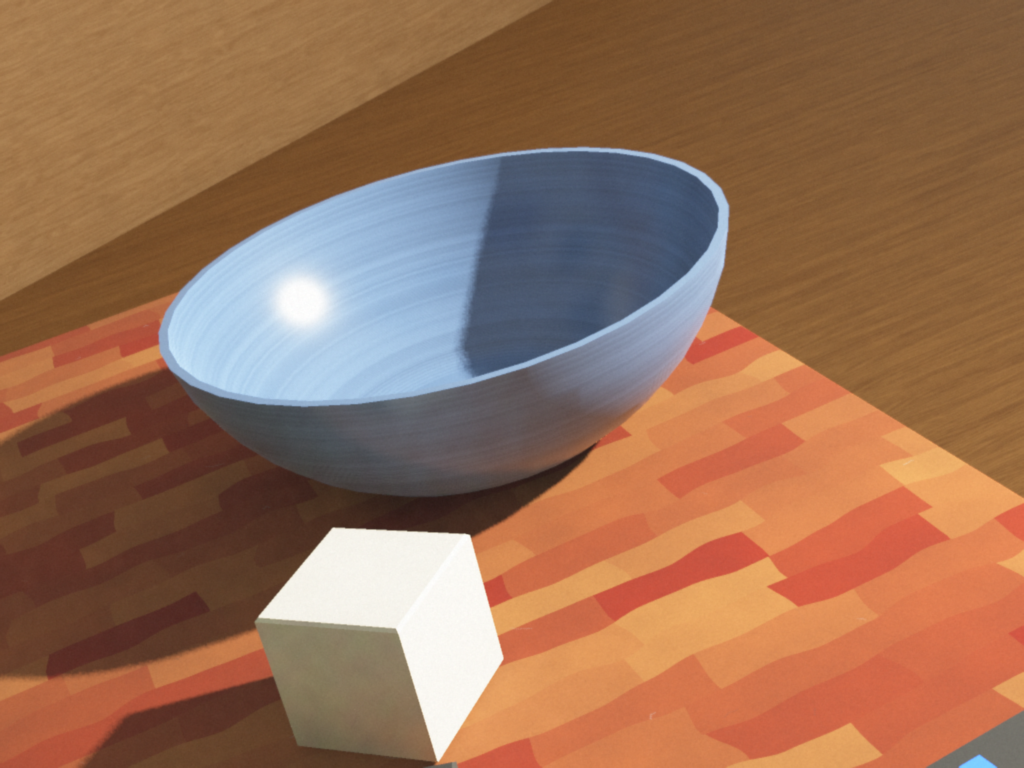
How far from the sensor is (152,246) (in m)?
3.606

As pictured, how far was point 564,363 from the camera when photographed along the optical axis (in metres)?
0.456

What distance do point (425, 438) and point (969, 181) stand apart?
2.660 m

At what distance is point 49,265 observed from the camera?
3.593m

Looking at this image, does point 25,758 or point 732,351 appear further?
point 732,351

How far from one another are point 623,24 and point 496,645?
4.018 m

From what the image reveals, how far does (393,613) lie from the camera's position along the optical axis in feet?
1.306

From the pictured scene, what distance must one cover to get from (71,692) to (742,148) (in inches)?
117.65

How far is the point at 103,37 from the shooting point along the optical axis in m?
3.612

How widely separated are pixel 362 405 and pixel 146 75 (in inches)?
134.31

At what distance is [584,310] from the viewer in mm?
589

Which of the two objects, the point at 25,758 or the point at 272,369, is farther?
the point at 272,369

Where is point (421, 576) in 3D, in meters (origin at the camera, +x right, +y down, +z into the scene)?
(-0.022, 0.047, 0.410)

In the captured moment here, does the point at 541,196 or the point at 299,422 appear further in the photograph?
the point at 541,196

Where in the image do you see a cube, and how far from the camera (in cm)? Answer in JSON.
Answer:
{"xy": [382, 642], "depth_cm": 39.5}

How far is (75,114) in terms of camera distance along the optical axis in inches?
141.25

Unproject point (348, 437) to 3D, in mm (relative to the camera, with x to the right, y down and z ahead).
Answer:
(-45, 15, 465)

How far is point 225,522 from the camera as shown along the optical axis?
1.769ft
